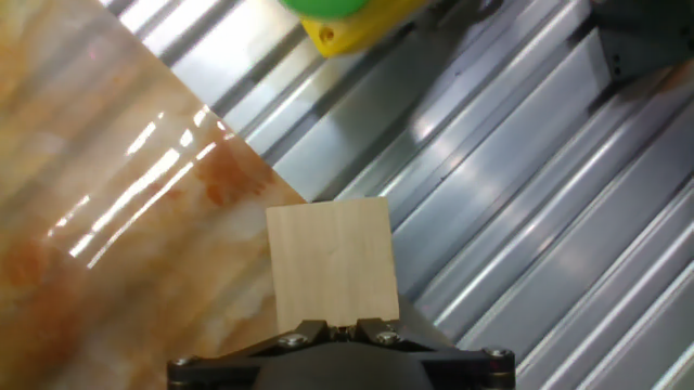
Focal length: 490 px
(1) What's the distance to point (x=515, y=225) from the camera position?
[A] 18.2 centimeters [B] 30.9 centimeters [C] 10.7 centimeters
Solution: B
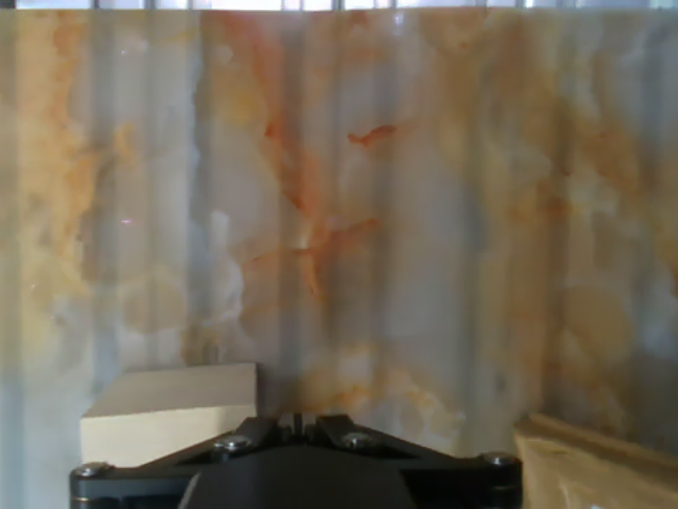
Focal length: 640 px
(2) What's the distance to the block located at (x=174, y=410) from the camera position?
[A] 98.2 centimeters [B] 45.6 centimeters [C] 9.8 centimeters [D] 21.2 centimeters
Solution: D
